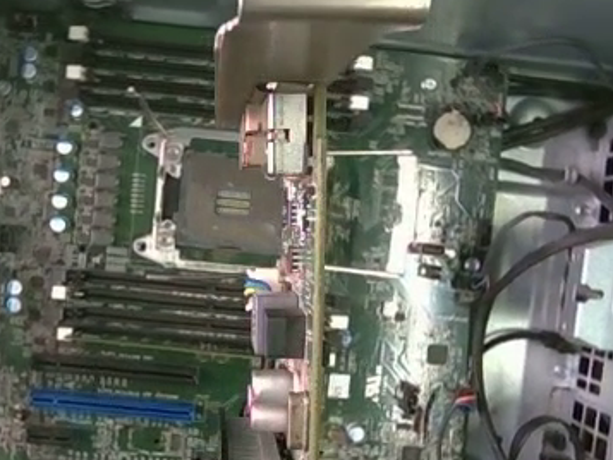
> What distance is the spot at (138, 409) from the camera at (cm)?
35.4 cm
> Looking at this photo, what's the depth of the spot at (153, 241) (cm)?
35.9 cm
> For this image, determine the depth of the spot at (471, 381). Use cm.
38.1 cm
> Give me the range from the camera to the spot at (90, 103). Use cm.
35.6 cm
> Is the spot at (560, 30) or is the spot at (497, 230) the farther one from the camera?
the spot at (497, 230)
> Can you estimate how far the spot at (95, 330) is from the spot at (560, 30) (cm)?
27.2 cm
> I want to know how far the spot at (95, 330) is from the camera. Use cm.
35.2 cm
